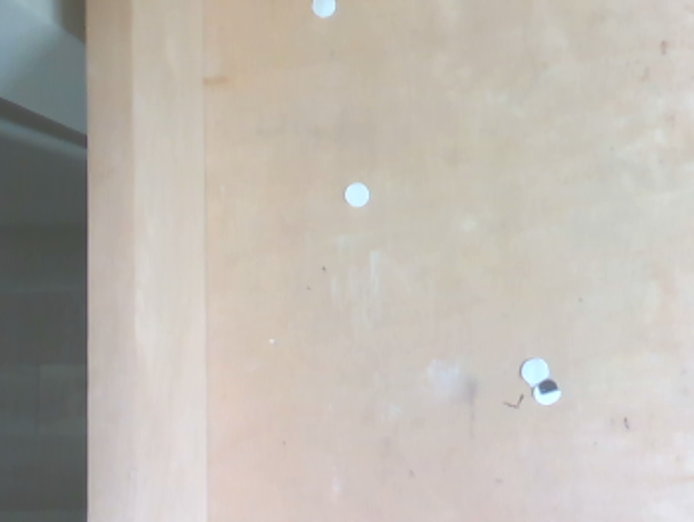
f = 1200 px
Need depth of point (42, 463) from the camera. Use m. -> Maybe 1.168 m.
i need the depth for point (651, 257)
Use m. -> Estimated at 0.362 m.
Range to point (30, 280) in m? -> 1.168 m from the camera.
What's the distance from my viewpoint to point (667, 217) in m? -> It's roughly 0.362 m from the lens.
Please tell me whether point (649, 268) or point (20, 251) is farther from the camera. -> Point (20, 251) is the more distant one.
